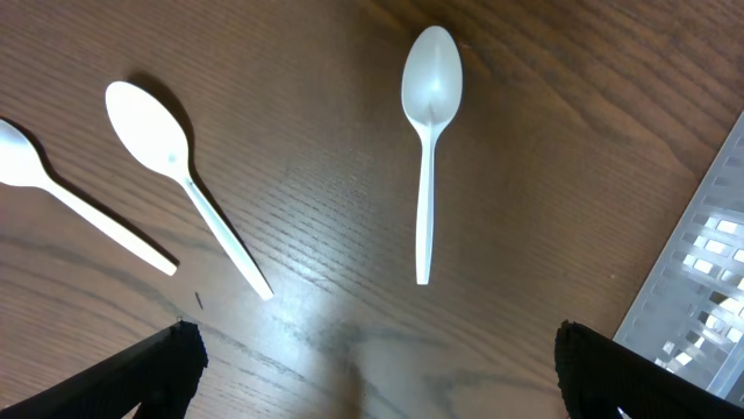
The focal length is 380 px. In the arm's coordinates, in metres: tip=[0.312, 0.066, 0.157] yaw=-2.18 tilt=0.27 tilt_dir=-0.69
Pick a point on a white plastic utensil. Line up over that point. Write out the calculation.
White plastic utensil: at (433, 73)
Spot straight below the gripper: (367, 212)
Offset right in the picture ≈ 0.040 m
Offset up in the picture ≈ 0.090 m
Picture right, in the arm's axes = (cos(yaw), sin(yaw)) = (cos(-2.18), sin(-2.18)) = (-0.572, -0.820)
Picture up, in the arm's axes = (-sin(yaw), cos(yaw)) = (0.820, -0.572)
Move = offset right × picture right + offset up × picture up = 0.040 × (-0.572, -0.820) + 0.090 × (0.820, -0.572) = (0.051, -0.084) m
New position = tip + move = (0.312, 0.066) + (0.051, -0.084) = (0.363, -0.018) m
Length of the move = √(0.051² + (-0.084)²) = 0.098 m
Lined up already (within 0.02 m)? 0.098 ≥ 0.02, so no
